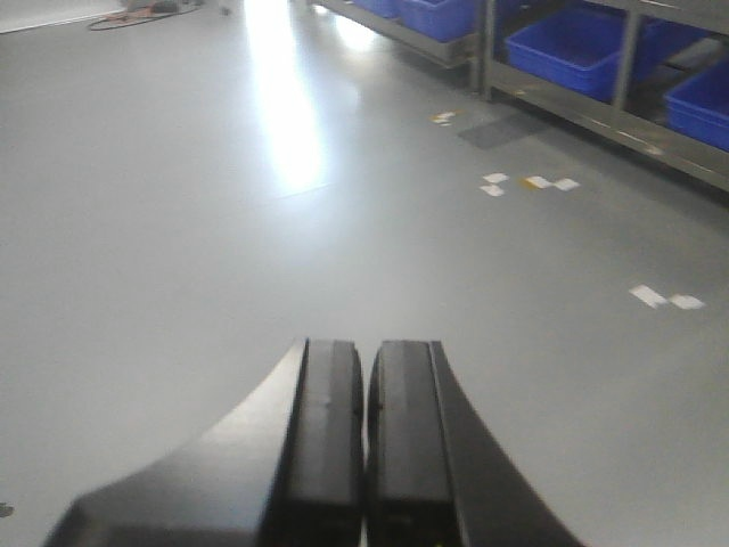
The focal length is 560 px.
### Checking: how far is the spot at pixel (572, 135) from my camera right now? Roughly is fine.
The spot at pixel (572, 135) is at a depth of 7 feet.

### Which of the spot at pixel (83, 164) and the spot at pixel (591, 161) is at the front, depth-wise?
Weighing the spot at pixel (83, 164) against the spot at pixel (591, 161) for camera distance, the nearer is the spot at pixel (591, 161).

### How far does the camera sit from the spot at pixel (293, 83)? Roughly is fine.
The distance from the camera to the spot at pixel (293, 83) is 9 feet.

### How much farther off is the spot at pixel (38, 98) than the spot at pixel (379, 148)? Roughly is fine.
Relative to the camera, the spot at pixel (38, 98) is deeper than the spot at pixel (379, 148) by 2 feet.

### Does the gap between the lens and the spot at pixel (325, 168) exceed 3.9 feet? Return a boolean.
True

